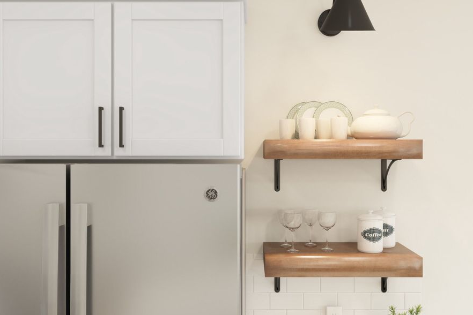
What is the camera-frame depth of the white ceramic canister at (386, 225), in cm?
162.9
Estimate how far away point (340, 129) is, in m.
1.557
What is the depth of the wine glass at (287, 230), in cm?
168.7
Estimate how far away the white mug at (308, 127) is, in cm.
156.2
